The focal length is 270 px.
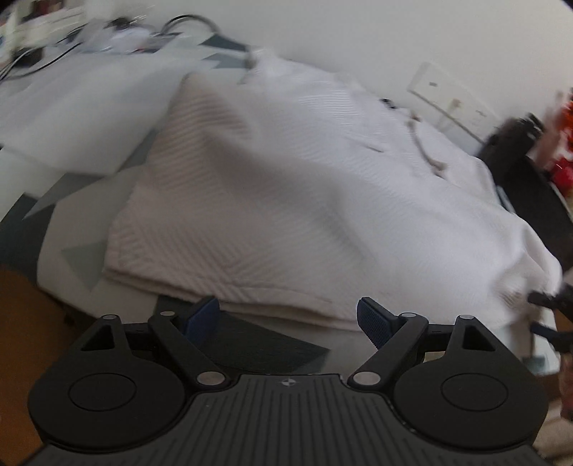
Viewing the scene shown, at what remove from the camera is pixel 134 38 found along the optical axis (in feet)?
1.248

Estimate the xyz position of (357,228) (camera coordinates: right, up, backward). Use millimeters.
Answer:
(63, 9, -237)

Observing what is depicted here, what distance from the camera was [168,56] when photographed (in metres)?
0.363

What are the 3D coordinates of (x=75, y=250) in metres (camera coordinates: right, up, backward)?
(-0.149, -0.008, -0.145)

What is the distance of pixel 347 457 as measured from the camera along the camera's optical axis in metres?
0.038

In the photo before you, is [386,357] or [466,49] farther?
[466,49]

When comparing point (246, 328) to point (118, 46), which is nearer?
point (246, 328)

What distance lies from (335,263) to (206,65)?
394mm

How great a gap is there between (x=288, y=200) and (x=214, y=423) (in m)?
0.188

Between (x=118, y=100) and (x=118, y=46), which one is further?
(x=118, y=46)

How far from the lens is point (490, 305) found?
0.877 ft

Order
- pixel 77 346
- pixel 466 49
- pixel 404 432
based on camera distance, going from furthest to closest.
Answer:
pixel 466 49 > pixel 77 346 > pixel 404 432

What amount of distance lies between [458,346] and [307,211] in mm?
168

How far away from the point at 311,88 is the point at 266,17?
0.862ft

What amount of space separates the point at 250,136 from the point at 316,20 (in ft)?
1.505

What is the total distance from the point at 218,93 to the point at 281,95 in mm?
150

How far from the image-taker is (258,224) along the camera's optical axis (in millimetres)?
203

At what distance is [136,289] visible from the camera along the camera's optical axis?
15.0cm

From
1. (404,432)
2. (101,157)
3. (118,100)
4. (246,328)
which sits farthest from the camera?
(118,100)

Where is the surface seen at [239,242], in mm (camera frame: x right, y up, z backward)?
(-34, -2, -189)

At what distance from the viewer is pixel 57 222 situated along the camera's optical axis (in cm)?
14.8

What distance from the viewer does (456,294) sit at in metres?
0.253

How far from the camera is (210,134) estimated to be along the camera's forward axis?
0.211 metres
